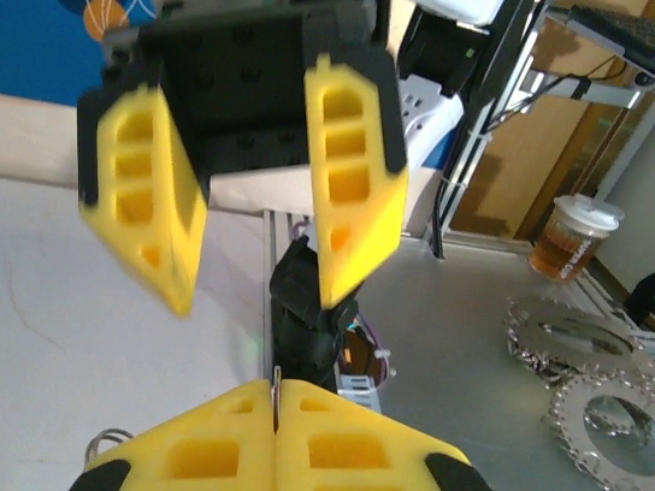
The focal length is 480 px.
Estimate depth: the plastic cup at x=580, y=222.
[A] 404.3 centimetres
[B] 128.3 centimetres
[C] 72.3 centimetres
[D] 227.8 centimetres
[C]

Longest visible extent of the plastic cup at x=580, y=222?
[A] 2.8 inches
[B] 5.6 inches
[B]

